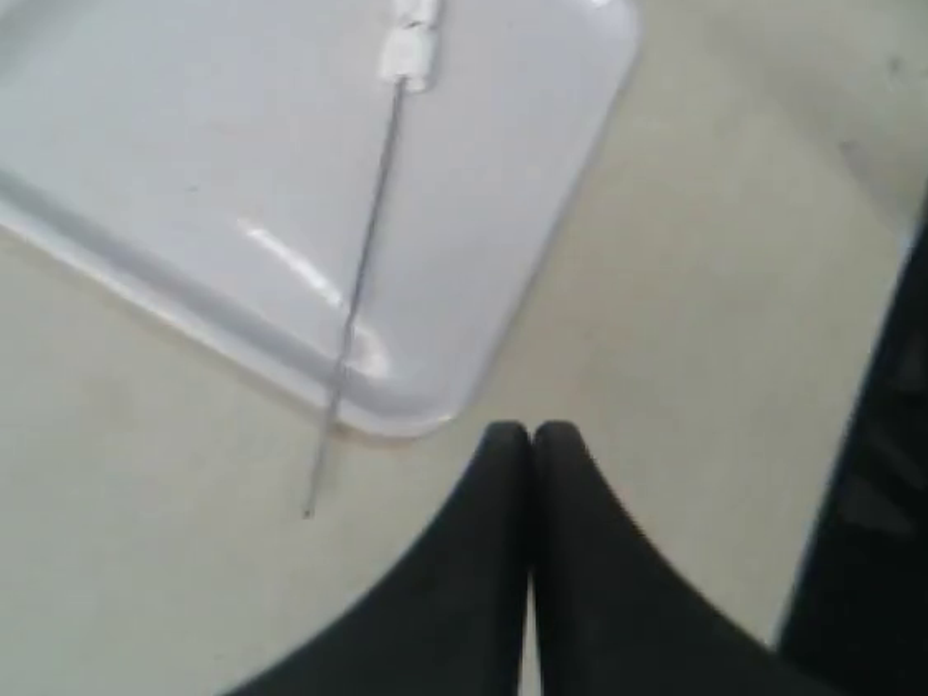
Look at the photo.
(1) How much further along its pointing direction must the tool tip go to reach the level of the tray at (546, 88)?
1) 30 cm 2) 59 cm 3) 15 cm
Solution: 1)
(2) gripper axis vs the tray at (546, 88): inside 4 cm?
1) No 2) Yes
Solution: 2)
